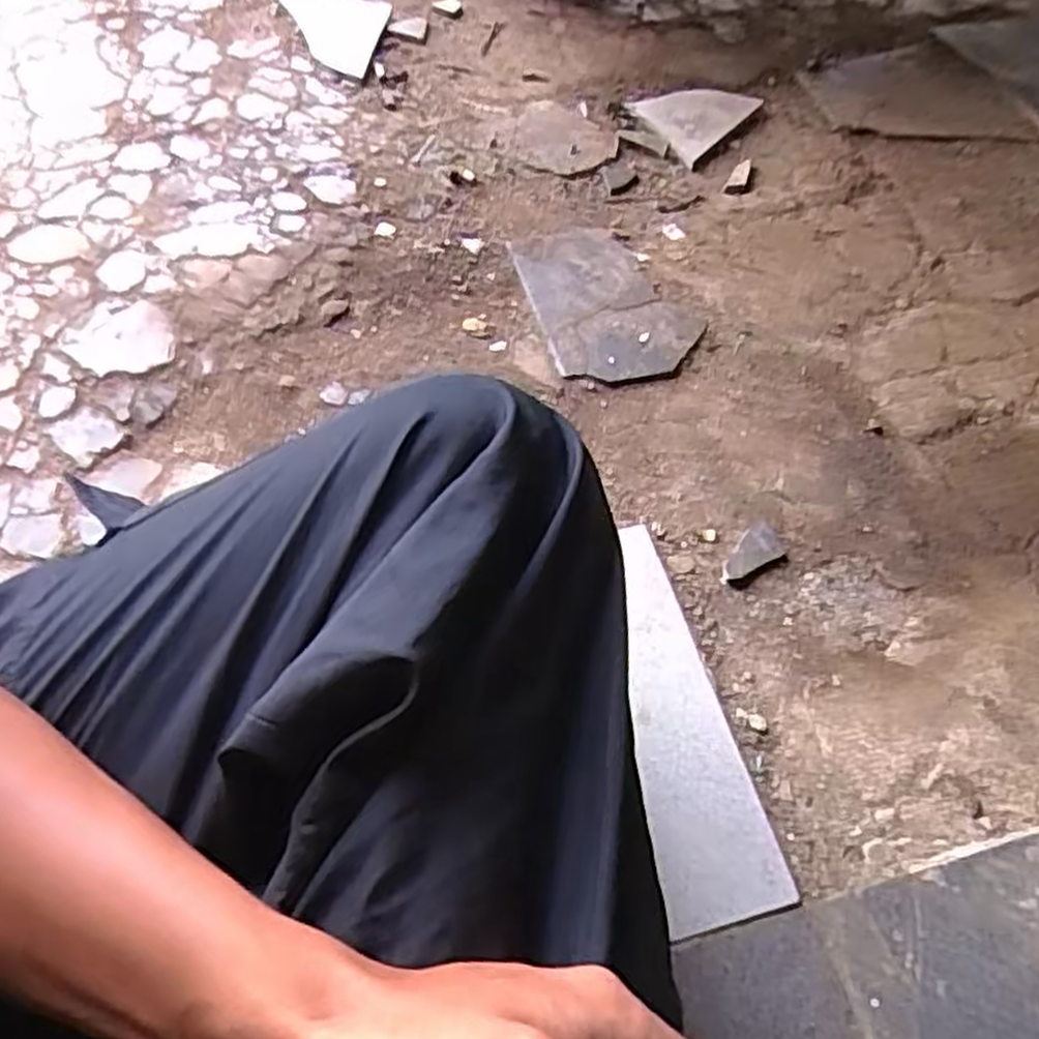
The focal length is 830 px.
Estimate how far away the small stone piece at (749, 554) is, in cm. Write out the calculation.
Edge pixels: (721, 578), (782, 541)
True span ≈ 5.2 cm
Span in the image = √((782 - 721)² + (578 - 541)²) = 71 px
Depth = focal length × true span / span in the image = 830 × 5.2 / 71 = 60.8 cm
